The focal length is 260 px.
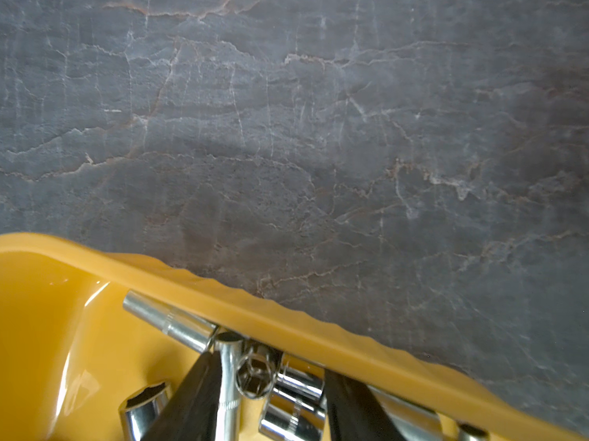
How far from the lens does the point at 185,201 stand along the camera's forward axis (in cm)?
14.2

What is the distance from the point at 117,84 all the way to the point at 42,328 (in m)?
0.131

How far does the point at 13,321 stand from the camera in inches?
4.20

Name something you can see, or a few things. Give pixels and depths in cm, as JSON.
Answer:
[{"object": "hex-mouthed socket", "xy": [254, 377], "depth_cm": 11.1}, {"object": "slim socket", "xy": [229, 390], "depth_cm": 11.1}]

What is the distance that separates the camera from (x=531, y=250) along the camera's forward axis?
0.434 feet

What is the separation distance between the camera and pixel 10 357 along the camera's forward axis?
111 mm

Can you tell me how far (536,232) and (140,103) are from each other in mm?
215

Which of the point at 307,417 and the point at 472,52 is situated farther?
the point at 472,52

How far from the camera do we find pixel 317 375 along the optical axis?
0.385 feet

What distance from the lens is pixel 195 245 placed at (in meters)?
0.141

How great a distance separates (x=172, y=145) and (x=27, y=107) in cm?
10.4

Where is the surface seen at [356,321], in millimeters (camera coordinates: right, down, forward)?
(29, 46, 134)

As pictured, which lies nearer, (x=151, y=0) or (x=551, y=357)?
(x=551, y=357)

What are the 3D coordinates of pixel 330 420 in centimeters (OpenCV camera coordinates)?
(1.1, 5.9, 8.6)

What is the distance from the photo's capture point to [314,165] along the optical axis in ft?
0.459

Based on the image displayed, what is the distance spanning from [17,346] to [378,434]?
0.156m

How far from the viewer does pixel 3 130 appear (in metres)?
0.152
